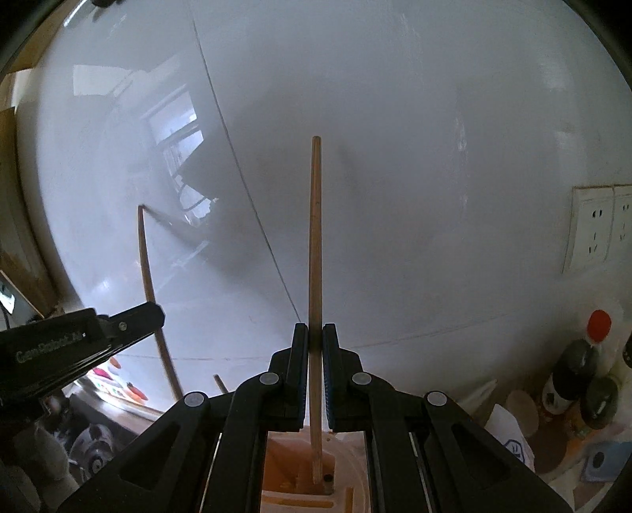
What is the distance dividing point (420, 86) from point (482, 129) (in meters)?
0.058

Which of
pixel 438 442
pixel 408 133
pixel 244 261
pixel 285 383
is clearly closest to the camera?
pixel 438 442

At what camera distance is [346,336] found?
220 millimetres

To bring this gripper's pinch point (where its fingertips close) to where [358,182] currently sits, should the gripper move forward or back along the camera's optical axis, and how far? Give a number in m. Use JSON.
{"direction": "forward", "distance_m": 0.036}

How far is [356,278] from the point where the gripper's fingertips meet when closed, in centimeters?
7.7

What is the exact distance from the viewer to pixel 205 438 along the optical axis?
5.3 centimetres

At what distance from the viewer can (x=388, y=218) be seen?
17.2cm

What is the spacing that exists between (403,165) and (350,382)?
14.5 centimetres

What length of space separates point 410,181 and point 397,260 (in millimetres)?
62

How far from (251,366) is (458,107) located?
32.6cm

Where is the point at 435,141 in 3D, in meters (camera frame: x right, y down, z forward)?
(0.086, -0.088, 0.144)

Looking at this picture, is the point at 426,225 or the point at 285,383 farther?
the point at 426,225

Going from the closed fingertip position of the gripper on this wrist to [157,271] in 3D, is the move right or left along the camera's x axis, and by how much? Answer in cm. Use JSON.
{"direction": "left", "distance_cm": 17.2}

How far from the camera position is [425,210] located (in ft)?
0.541

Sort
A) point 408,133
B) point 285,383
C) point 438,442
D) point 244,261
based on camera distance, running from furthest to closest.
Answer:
1. point 244,261
2. point 408,133
3. point 285,383
4. point 438,442

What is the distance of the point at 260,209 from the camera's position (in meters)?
0.184

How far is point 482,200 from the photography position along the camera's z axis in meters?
0.153

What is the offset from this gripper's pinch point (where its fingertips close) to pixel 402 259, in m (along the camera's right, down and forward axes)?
(0.067, -0.041, 0.053)

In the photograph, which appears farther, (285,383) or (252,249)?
(252,249)

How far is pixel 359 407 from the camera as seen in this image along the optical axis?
0.219 ft

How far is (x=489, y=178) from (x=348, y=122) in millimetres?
117

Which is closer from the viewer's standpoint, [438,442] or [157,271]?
[438,442]

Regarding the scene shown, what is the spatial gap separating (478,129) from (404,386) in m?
0.270

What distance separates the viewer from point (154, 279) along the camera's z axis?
230 millimetres

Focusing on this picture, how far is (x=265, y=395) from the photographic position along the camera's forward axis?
6.7cm

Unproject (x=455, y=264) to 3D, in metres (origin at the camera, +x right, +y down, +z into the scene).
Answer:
(0.115, 0.000, 0.177)

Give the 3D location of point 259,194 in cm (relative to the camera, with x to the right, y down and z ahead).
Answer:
(-4.3, -5.3, 17.9)
